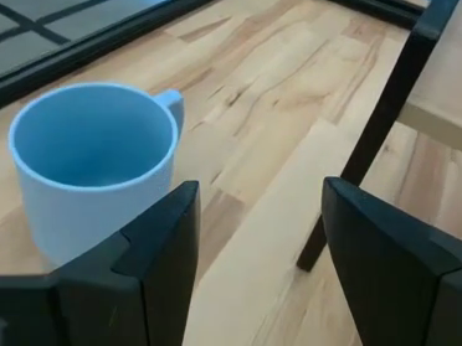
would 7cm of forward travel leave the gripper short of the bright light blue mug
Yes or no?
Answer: yes
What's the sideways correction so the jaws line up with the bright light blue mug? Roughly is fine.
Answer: left 9cm
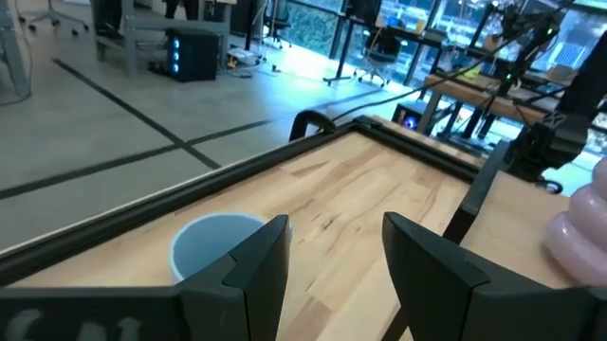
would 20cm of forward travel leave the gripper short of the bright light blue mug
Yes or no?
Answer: no
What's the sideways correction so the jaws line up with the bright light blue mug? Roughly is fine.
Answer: left 9cm
